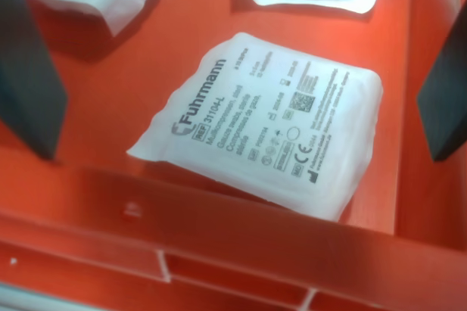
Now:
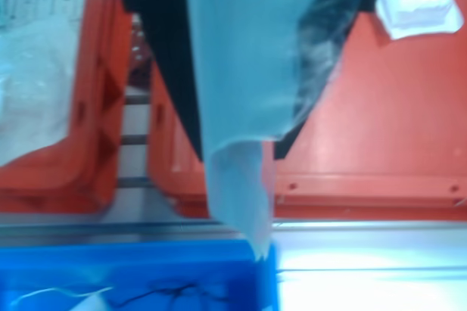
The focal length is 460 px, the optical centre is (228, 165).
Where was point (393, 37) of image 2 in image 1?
[254, 3]
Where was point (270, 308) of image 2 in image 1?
out of view
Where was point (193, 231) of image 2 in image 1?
out of view
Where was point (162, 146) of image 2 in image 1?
out of view
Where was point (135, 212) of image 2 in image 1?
out of view
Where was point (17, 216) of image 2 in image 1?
out of view
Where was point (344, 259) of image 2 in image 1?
out of view
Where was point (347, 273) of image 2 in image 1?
out of view
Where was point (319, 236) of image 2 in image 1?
out of view
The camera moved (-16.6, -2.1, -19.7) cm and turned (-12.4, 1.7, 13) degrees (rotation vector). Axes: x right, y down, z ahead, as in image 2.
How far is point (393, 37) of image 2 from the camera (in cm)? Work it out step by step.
Same point in image 1: (254, 3)
Lens distortion: small
Corrected for the turn = (254, 3) rotated by (12.4, -1.7, -13) degrees = (189, -120)
Parallax in x = 189 - 393 = -204 px
Pixels from centre = 189 - 228 = -39 px
Depth = (focal length * move right - pixels from centre * move ahead) / parallax = (460 * (-16.6) - (-39) * (-19.7)) / (-204) = (-7636 - 768.3) / (-204) = -8404.3 / (-204) = 41.2 cm
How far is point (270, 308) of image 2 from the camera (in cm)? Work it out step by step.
Same point in image 1: out of view, so can't triangulate
Depth ~ 23.5 cm
